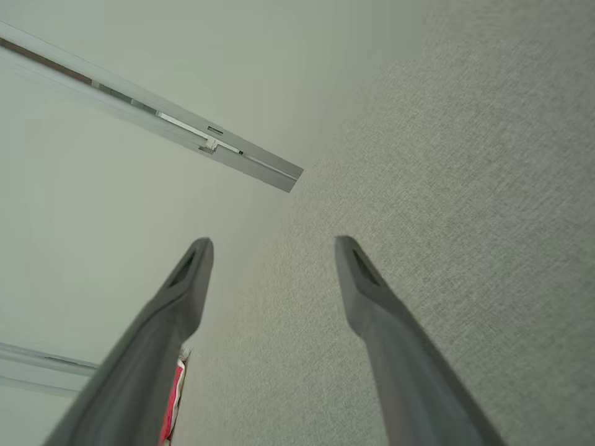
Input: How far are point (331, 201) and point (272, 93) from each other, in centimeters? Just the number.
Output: 43.9
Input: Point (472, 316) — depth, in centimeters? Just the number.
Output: 17.0
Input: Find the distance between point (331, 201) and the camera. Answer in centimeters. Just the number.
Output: 32.8
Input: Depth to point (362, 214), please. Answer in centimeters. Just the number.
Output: 27.5
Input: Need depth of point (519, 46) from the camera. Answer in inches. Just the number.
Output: 8.0
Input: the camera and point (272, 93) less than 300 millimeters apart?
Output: Nope.
